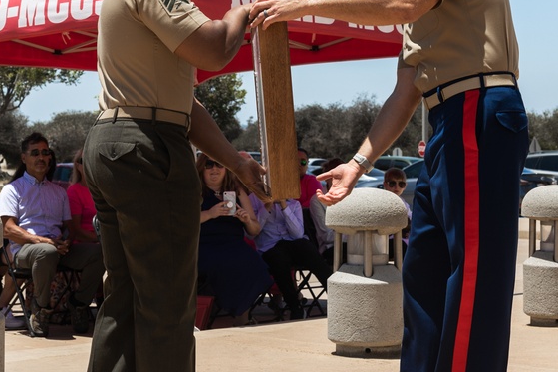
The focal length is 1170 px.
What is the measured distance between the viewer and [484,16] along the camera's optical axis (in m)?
4.05

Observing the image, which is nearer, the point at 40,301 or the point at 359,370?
the point at 359,370

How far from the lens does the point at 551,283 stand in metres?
8.25

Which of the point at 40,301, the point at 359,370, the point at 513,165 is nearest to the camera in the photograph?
the point at 513,165

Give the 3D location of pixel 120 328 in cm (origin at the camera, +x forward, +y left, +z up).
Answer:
(416, 56, -50)

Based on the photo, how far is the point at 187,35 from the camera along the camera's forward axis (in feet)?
12.8

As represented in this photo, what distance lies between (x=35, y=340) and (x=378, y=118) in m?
4.41

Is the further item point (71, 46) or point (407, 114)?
point (71, 46)

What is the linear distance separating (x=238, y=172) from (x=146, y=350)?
0.74m

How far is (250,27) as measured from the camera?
409cm

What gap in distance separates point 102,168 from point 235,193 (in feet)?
16.5

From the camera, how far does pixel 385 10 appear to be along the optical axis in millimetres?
3889

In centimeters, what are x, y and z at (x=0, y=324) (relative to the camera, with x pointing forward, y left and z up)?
(537, 127, -63)

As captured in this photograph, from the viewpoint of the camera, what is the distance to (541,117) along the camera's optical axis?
60.4 meters

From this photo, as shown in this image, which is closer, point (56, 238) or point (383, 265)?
point (383, 265)

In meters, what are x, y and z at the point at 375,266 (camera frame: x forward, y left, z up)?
(7.22, -0.59, -0.50)

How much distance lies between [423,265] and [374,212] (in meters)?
2.79

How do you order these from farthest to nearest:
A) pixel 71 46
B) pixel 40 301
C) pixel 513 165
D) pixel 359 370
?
pixel 71 46, pixel 40 301, pixel 359 370, pixel 513 165

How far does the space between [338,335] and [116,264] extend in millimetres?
3132

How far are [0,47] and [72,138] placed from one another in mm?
50870

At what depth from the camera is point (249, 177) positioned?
428 cm

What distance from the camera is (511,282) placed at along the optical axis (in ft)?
13.3

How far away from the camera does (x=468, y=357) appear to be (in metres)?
3.99
